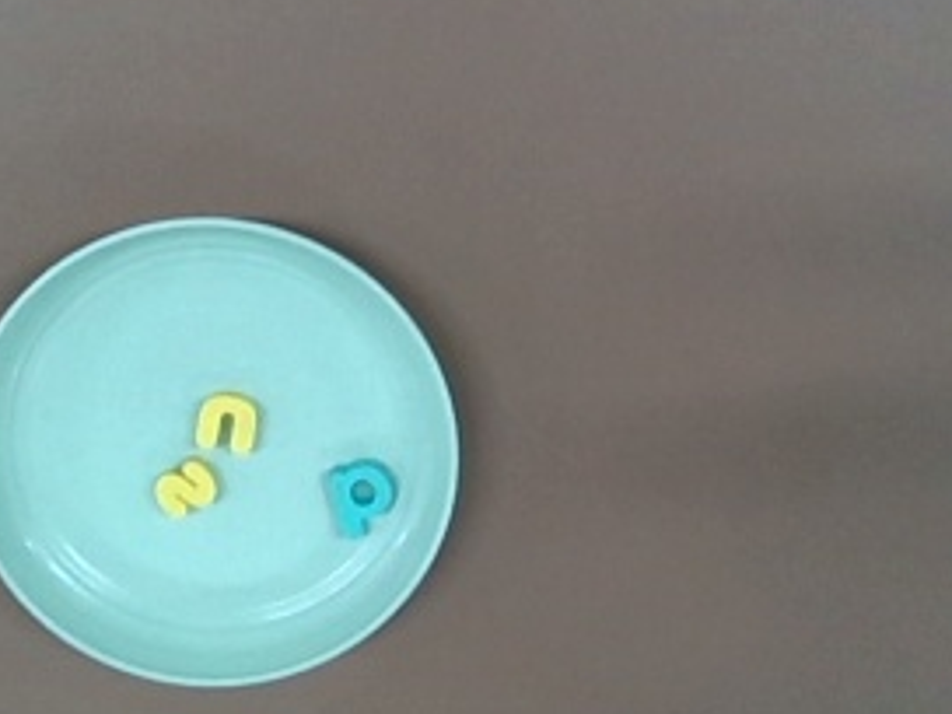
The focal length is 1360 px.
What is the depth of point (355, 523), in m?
0.560
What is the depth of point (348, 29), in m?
0.529
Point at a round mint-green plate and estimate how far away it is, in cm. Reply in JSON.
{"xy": [225, 558], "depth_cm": 57.0}
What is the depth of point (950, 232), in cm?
55.4
